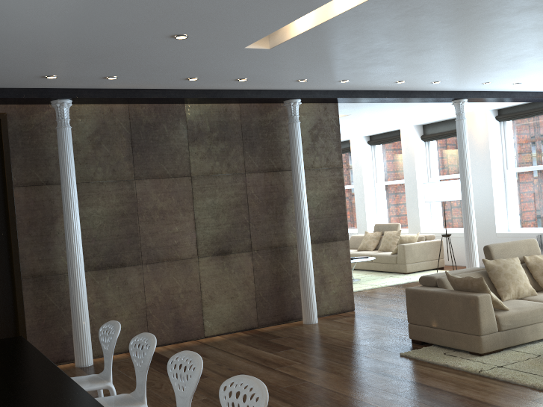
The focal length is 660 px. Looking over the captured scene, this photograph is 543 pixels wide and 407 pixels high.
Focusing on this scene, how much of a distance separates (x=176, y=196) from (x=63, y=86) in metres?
1.91

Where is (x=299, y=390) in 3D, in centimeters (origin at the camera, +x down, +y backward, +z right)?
(159, -562, 23)

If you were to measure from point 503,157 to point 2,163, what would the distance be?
30.3 feet

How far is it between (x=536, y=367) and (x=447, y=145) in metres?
8.83

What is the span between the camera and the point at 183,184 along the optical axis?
806 cm

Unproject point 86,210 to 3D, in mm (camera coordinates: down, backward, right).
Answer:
(77, -7462, -2107)

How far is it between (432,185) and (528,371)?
22.7 feet

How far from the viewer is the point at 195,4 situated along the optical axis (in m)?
4.51

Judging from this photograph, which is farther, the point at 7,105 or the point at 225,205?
the point at 225,205

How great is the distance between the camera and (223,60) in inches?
249

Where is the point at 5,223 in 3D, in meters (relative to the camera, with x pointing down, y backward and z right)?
(0.22, -7.24, -2.95)

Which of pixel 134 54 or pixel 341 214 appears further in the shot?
pixel 341 214

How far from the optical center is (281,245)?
8.72 meters

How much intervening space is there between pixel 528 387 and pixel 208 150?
4608 mm

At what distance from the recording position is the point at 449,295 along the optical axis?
6482 mm

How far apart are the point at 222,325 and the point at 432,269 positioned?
6.29 m

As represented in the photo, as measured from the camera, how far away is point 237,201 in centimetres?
842

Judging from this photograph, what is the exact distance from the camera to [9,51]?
5.29m

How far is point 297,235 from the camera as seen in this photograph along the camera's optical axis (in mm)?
8577

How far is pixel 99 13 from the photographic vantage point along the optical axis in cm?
452

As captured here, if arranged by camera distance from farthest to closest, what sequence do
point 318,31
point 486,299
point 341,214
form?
point 341,214, point 486,299, point 318,31

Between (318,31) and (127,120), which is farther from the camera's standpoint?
(127,120)

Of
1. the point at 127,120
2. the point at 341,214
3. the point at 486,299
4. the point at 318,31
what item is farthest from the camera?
the point at 341,214
